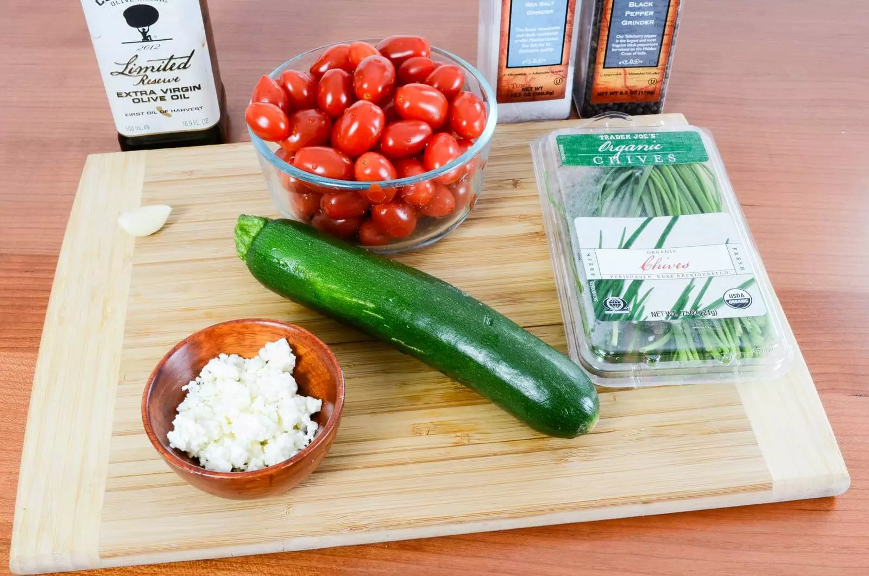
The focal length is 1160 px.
From where this photo was taken, how far away is the plastic clamshell container?
[1] 2.34m
[2] 4.41m
[3] 0.66m
[4] 1.24m
Answer: [3]
Is the crumbled feta cheese at less than 0.3m from the camera?
[1] Yes
[2] No
Answer: [2]
How far away from the viewer does the spot at pixel [152, 212] sit?
[1] 1.55m
[2] 0.71m
[3] 0.15m
[4] 0.33m
Answer: [2]
What is the Euclidean distance between the crumbled feta cheese @ [245, 412] and the green zucchini @ [421, 320]?
[1] 0.10m
[2] 0.20m
Answer: [1]
